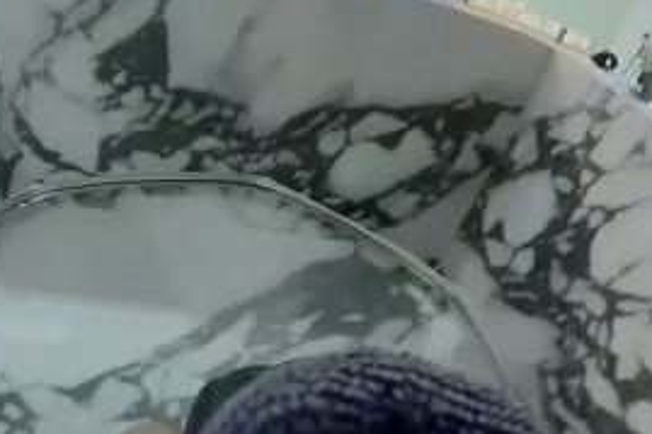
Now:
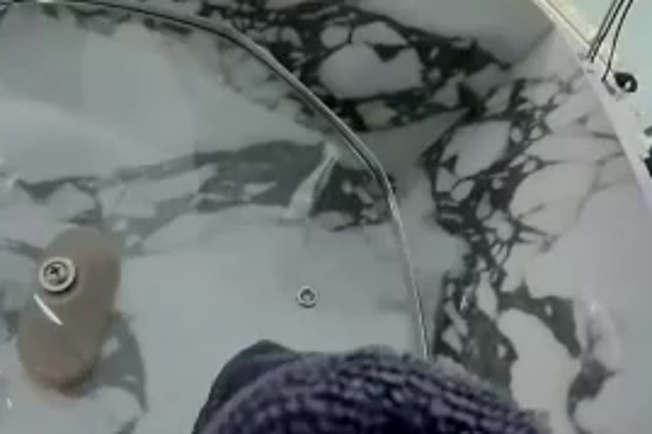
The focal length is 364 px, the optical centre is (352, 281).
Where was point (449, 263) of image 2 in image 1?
[540, 351]
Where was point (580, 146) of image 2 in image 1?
[650, 181]
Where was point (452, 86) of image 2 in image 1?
[468, 150]
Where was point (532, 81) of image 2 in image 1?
[555, 117]
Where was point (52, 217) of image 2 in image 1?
[100, 418]
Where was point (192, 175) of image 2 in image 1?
[233, 332]
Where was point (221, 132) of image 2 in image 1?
[250, 276]
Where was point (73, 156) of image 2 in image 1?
[107, 347]
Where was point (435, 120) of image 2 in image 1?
[461, 189]
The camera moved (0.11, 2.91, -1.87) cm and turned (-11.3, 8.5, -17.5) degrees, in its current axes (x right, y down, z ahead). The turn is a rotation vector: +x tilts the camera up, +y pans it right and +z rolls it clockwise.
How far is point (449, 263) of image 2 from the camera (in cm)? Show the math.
Same point in image 1: (540, 351)
Lens distortion: too large to triangulate
Depth ~ 18.0 cm
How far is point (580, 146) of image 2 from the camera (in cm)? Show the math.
Same point in image 1: (650, 181)
Lens distortion: too large to triangulate
Depth ~ 12.7 cm
